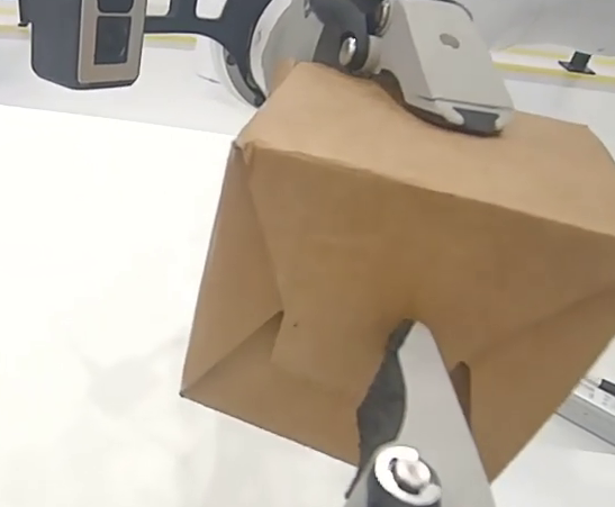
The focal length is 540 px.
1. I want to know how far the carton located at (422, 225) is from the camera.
Somewhere near 12.0 cm.
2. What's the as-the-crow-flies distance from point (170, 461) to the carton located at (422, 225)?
Looks like 26.6 cm.
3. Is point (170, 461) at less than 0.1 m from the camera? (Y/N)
N.
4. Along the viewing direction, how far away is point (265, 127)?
It's 12.5 cm away.
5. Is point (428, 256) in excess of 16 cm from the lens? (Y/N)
N.
